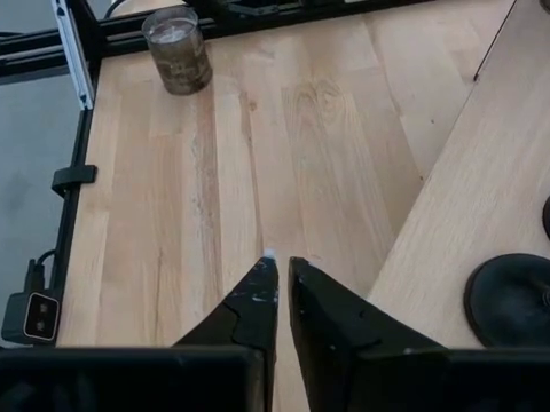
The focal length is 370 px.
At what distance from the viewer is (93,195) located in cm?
46.3

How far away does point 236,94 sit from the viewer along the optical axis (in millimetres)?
527

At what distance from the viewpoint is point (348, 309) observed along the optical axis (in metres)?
0.073

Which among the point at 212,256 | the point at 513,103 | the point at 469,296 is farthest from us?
the point at 212,256

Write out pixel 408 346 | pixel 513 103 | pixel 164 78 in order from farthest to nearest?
pixel 164 78
pixel 513 103
pixel 408 346

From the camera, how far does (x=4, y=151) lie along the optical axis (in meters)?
1.631

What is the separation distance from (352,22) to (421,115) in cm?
20.2

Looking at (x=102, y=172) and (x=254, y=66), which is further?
(x=254, y=66)

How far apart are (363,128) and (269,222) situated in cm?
17.4

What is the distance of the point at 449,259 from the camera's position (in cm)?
24.5

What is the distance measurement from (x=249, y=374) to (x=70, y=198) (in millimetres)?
505

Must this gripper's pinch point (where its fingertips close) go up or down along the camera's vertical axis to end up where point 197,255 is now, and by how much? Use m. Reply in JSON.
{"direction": "down", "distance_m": 0.037}

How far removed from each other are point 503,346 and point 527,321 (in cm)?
1.9

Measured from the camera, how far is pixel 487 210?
10.21 inches

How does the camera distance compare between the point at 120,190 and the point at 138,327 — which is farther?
the point at 120,190

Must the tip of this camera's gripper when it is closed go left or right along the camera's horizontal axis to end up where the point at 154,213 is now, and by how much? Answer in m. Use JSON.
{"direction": "left", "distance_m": 0.149}

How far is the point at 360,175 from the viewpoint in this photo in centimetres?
44.8

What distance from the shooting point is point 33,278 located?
37.3 centimetres

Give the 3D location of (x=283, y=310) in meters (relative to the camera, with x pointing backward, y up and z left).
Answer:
(-0.380, -0.107, -0.008)

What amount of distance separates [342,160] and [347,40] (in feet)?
0.708

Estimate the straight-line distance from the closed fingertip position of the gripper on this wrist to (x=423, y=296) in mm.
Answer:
158

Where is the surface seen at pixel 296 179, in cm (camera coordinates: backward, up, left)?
(-45.2, 3.2, -2.4)

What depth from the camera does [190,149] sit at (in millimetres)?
487

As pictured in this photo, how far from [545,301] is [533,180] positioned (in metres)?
0.097

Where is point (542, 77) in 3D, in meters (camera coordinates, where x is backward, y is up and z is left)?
(-0.309, 0.101, -0.209)

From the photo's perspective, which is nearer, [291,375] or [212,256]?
[291,375]

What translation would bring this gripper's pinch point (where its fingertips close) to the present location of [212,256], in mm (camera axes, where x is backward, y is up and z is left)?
(-302, -38, 72)
